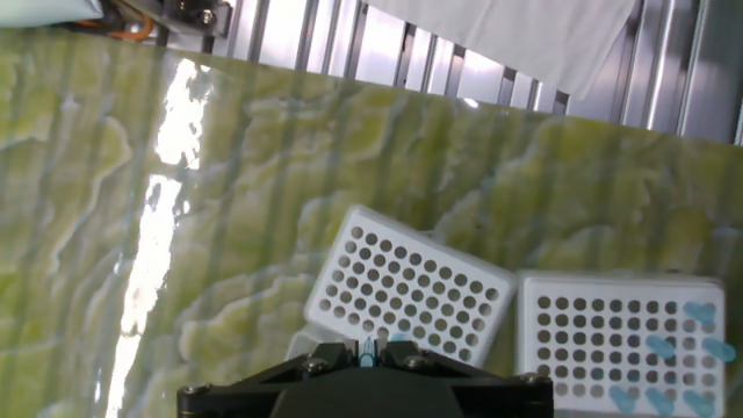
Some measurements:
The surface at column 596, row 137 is 0.0 centimeters above the work surface.
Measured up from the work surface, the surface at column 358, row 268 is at 5.5 centimeters.
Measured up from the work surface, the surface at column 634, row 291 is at 5.7 centimeters.
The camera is 39.0 centimeters above the work surface.
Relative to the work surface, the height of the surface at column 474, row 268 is 5.6 centimeters.
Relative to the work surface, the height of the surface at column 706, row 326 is 5.7 centimeters.
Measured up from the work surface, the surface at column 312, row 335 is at 3.9 centimeters.
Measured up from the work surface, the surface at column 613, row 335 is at 5.8 centimeters.
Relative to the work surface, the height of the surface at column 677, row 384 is 6.2 centimeters.
